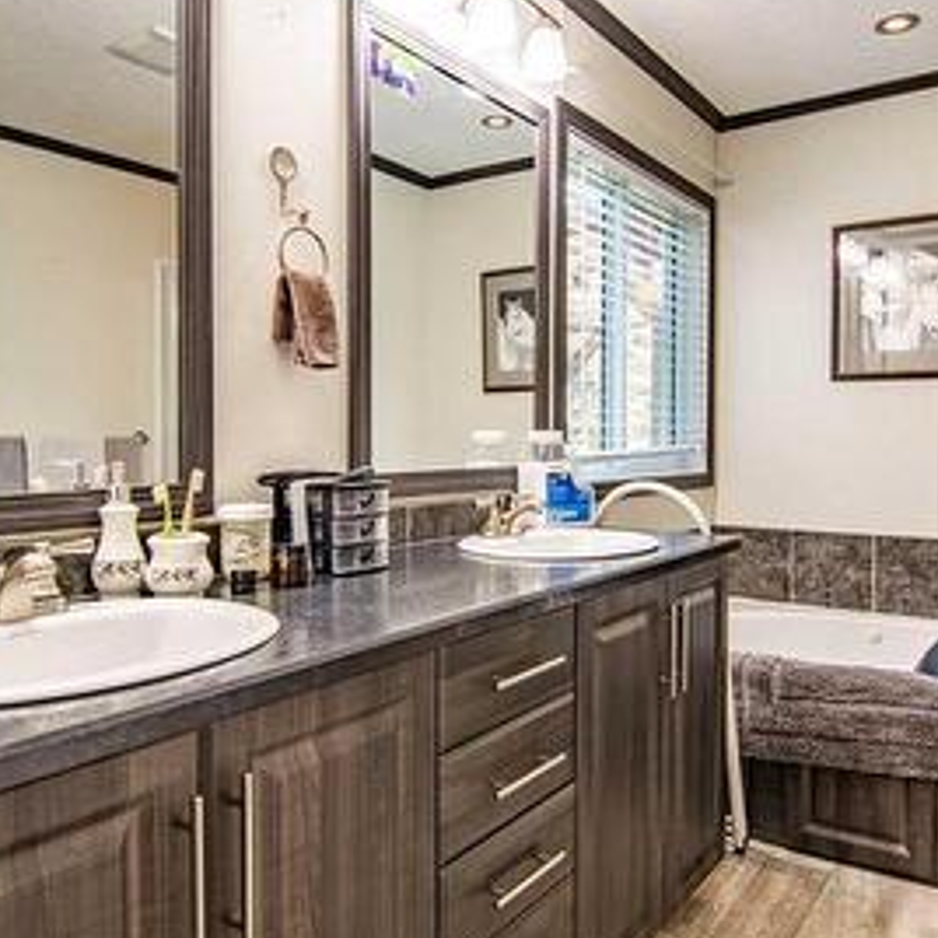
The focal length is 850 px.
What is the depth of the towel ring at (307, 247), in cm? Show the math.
Edge pixels: (304, 224), (304, 272)
Real size ≈ 9.6 cm
Apparent size = 272 - 224 = 48 px
Depth = focal length × real size / apparent size = 850 × 9.6 / 48 = 170.0 cm
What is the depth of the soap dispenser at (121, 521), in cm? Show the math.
Edge pixels: (122, 462), (109, 598)
Real size ≈ 20.7 cm
Apparent size = √((122 - 109)² + (598 - 462)²) = 137 px
Depth = focal length × real size / apparent size = 850 × 20.7 / 137 = 128.4 cm
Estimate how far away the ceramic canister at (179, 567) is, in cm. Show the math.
Edge pixels: (143, 571), (215, 571)
Real size ≈ 11.0 cm
Apparent size = 215 - 143 = 72 px
Depth = focal length × real size / apparent size = 850 × 11.0 / 72 = 129.9 cm
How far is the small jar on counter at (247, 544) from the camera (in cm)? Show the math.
Edge pixels: (260, 501), (260, 579)
Real size ≈ 13.2 cm
Apparent size = 579 - 501 = 78 px
Depth = focal length × real size / apparent size = 850 × 13.2 / 78 = 143.8 cm
